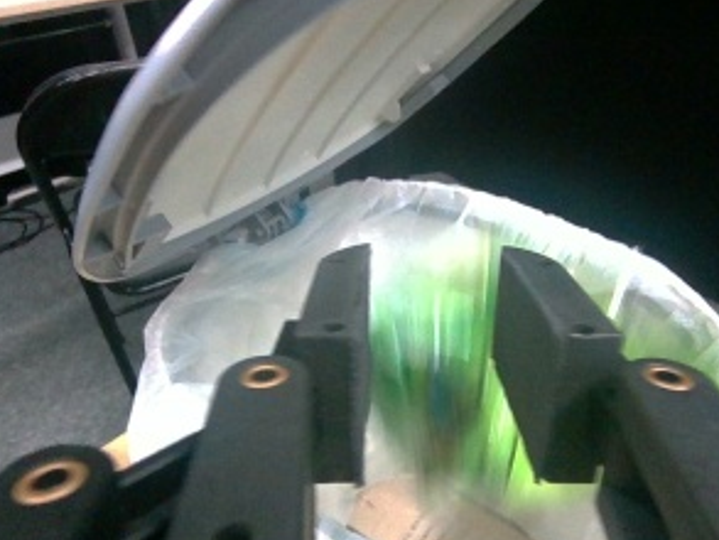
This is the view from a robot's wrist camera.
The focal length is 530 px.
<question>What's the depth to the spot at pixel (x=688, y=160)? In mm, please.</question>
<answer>Approximately 1173mm</answer>
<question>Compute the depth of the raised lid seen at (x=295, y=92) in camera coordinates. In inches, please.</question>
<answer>Approximately 7.1in</answer>
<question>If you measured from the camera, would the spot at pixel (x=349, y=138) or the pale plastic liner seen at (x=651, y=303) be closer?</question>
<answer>The pale plastic liner seen at (x=651, y=303)</answer>
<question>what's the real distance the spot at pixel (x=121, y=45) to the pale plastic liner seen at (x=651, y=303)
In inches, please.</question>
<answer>Approximately 65.5in</answer>
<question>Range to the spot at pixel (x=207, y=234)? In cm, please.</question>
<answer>Approximately 21.6cm</answer>
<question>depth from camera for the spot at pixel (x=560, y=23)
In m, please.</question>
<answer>Approximately 1.194m</answer>
